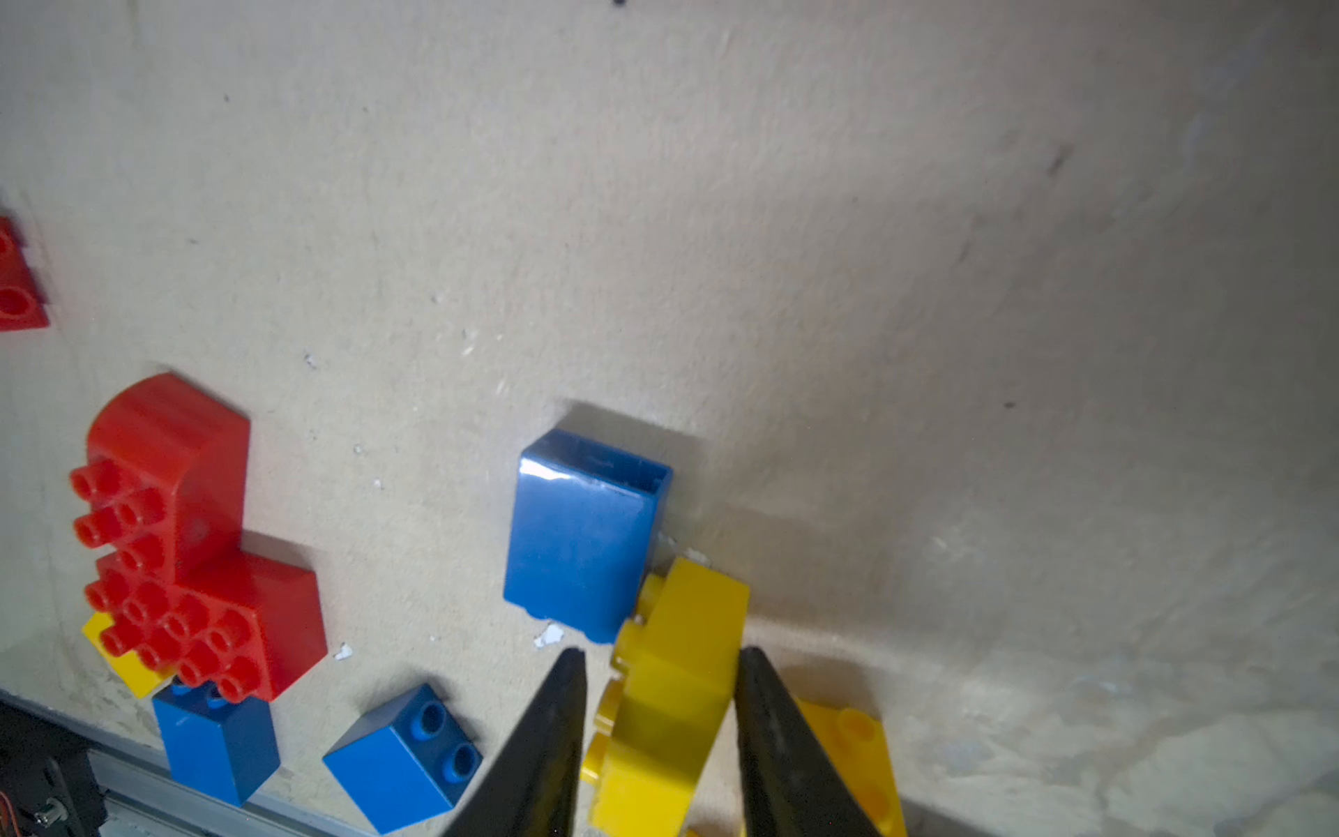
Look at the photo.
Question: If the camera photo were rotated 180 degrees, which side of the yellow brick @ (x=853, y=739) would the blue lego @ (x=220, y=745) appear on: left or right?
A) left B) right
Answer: B) right

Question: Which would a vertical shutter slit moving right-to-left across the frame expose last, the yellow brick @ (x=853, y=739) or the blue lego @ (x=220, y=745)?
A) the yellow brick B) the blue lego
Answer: B) the blue lego

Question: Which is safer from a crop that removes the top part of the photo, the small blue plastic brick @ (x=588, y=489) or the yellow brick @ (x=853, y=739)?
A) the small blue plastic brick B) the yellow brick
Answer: B) the yellow brick

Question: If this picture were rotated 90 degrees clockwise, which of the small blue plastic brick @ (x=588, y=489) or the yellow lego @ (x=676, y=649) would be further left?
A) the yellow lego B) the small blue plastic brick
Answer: A) the yellow lego

